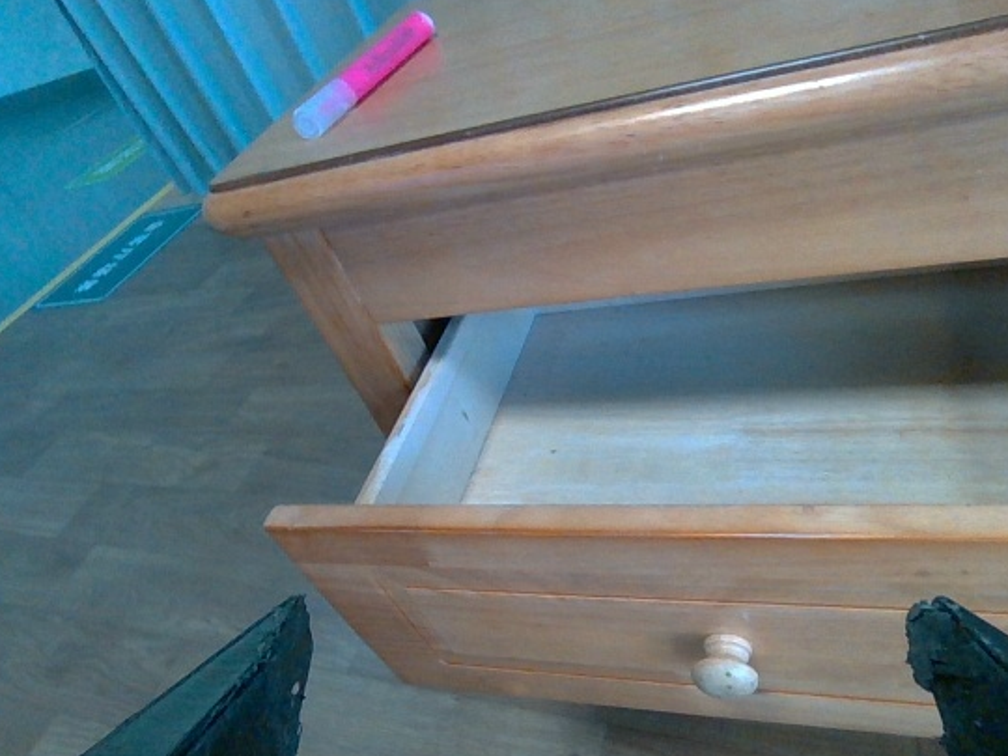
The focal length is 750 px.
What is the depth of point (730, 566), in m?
0.250
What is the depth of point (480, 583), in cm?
29.8
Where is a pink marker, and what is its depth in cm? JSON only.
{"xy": [411, 34], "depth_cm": 40.1}
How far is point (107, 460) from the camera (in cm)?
118.6
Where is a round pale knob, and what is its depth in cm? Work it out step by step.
Position in the image: (725, 674)
Edge pixels: (725, 635), (725, 697)
Size in the image = 697 − 635 = 62 px
Physical size ≈ 2.2 cm
Depth = focal length × physical size ÷ size in the image = 750 × 2.2 ÷ 62 = 26.6 cm
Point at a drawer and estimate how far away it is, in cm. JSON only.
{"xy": [605, 488], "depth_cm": 40.9}
